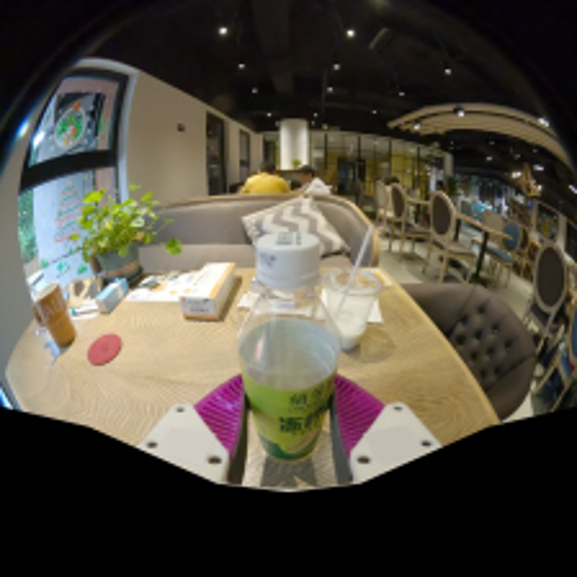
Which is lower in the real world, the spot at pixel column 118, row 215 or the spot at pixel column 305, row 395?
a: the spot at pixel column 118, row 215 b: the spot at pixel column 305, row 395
b: the spot at pixel column 305, row 395
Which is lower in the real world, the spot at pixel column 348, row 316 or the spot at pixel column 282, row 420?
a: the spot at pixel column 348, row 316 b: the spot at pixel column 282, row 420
a: the spot at pixel column 348, row 316
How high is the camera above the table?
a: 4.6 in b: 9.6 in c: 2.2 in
b: 9.6 in
